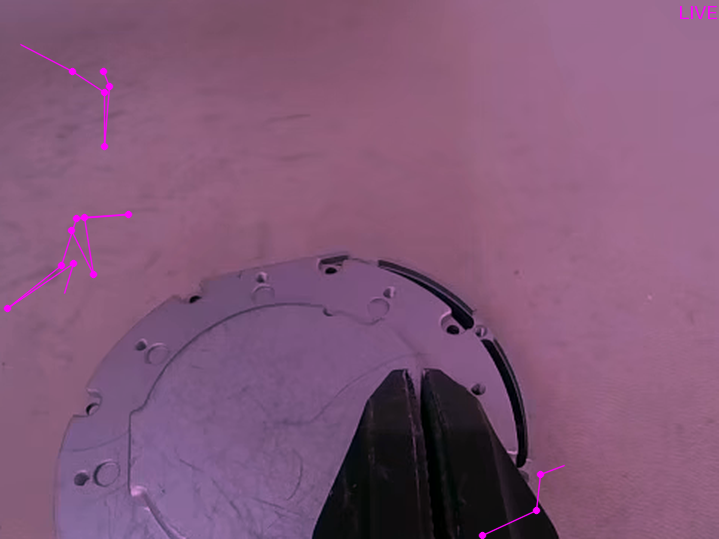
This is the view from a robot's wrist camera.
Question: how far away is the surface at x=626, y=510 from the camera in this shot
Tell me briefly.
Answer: Depth: 12.4 cm.

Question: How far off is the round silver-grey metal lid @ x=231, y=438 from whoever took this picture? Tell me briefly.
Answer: Around 10.5 cm.

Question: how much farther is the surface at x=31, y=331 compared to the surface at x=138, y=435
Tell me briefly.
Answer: My estimate is 6.7 cm.

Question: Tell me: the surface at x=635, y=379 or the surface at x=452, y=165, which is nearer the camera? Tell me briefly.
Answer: The closer one is the surface at x=635, y=379.

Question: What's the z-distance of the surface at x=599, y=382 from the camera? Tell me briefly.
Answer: Close to 14.1 cm.

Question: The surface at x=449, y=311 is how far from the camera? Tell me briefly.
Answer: The camera is 12.5 cm from the surface at x=449, y=311.

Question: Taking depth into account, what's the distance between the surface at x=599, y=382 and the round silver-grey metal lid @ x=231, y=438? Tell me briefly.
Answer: Somewhere around 8.9 cm.

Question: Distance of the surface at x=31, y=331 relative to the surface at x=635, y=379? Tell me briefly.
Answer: My estimate is 16.9 cm.

